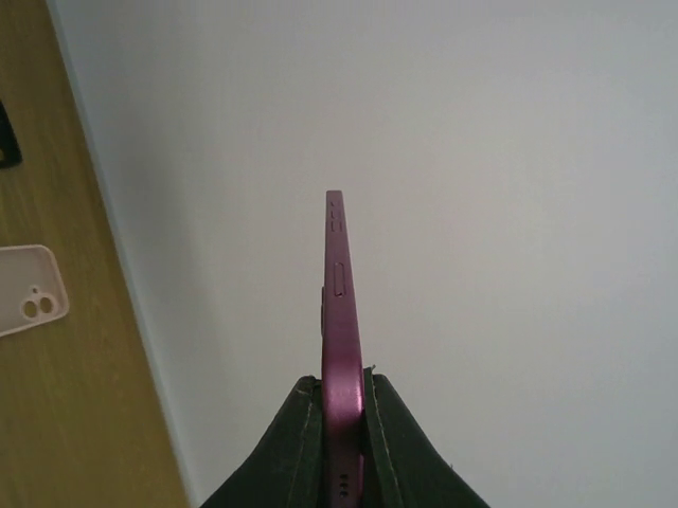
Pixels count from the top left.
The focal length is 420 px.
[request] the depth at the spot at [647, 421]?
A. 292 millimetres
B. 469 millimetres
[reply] B. 469 millimetres
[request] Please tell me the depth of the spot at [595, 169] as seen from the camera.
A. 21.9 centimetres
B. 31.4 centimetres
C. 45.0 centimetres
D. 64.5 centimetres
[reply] C. 45.0 centimetres
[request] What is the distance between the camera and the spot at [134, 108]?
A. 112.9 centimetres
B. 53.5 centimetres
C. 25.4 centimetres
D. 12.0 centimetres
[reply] B. 53.5 centimetres
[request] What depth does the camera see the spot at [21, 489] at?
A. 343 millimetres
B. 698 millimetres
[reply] A. 343 millimetres
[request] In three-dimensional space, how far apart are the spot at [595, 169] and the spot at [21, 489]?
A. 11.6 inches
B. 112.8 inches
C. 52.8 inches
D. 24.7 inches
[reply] D. 24.7 inches
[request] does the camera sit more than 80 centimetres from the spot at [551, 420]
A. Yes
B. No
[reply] B. No
